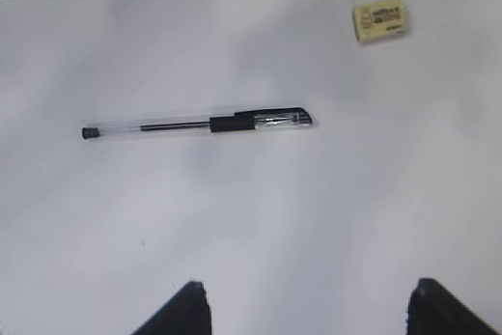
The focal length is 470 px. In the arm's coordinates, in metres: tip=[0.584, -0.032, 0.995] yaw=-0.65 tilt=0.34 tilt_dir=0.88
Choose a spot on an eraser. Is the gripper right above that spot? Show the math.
Eraser: pixel (379, 18)
Going straight down, the gripper lands at: (296, 206)
Gap right in the image ≈ 0.056 m
Gap up in the image ≈ 0.125 m
Image right, in the arm's axes = (cos(yaw), sin(yaw)) = (cos(-0.65), sin(-0.65)) = (0.796, -0.605)
Image up, in the arm's axes = (-sin(yaw), cos(yaw)) = (0.605, 0.796)
Move = gap right * image right + gap up * image up = 0.056 * (0.796, -0.605) + 0.125 * (0.605, 0.796) = (0.120, 0.066) m
Target = tip + move = (0.584, -0.032) + (0.120, 0.066) = (0.704, 0.034) m
Length of the move = sqrt(0.120^2 + 0.066^2) = 0.137 m
Lined up (within 0.02 m)? 0.137 >= 0.02, so no
